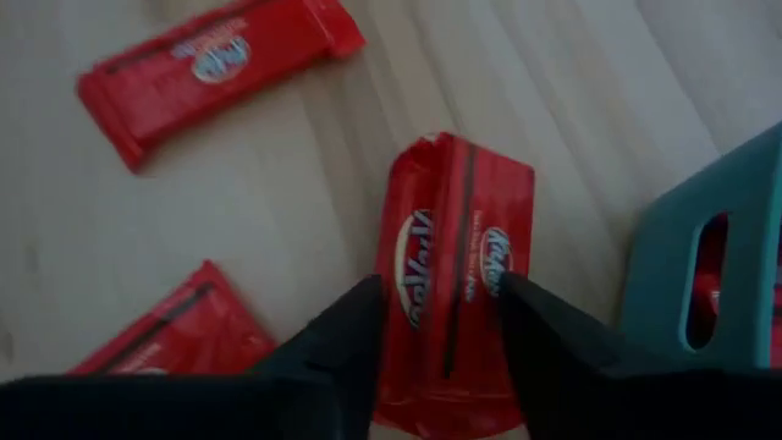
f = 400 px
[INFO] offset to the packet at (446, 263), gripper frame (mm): right 2; up 12; back 8
